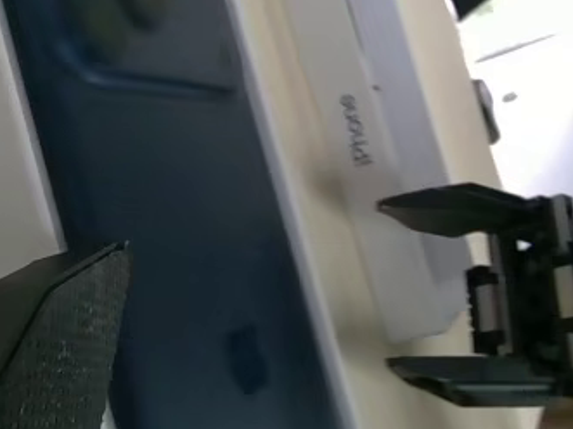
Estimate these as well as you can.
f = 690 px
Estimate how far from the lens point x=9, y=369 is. Roughly 6.4 cm.
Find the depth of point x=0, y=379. Roughly 6.3 cm.
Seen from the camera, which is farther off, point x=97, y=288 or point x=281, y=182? Point x=281, y=182.
